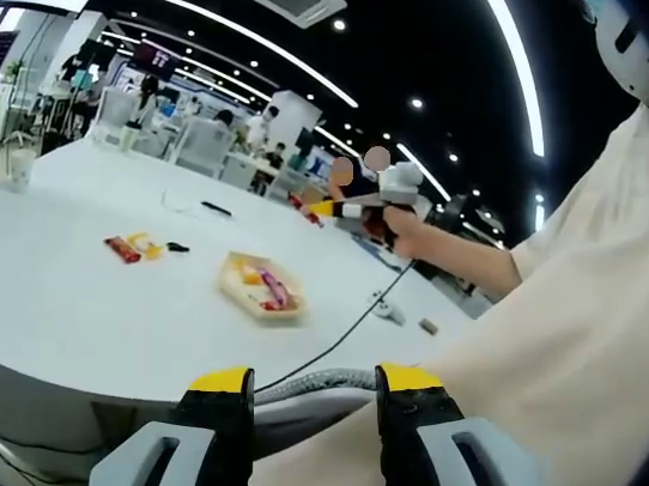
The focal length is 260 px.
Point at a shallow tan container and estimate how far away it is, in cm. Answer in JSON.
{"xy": [231, 289], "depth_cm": 46.5}
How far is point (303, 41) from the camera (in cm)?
301.9
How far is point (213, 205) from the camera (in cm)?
83.9
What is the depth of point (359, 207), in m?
0.409
